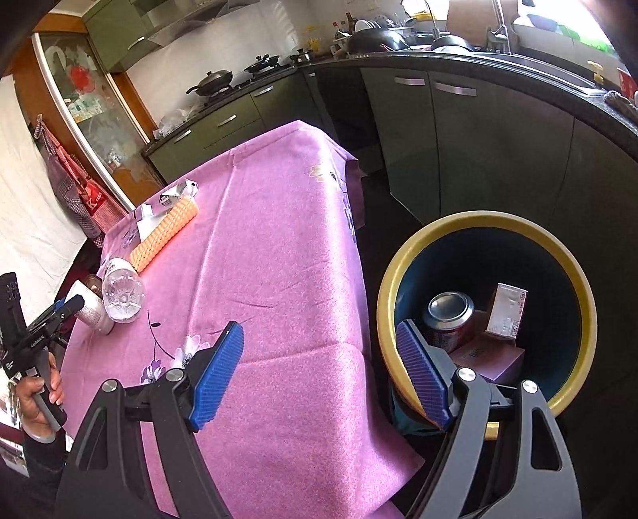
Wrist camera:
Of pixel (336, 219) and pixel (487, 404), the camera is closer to pixel (487, 404).
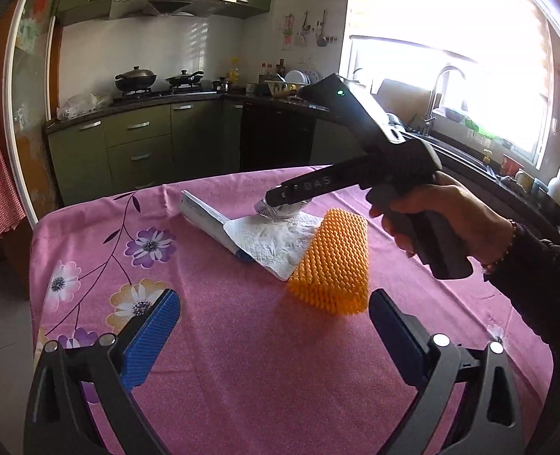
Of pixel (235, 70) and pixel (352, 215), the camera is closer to pixel (352, 215).
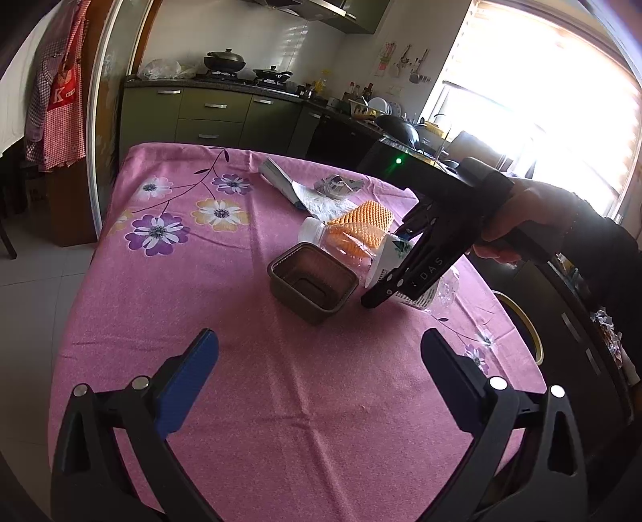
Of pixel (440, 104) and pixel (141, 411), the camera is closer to pixel (141, 411).
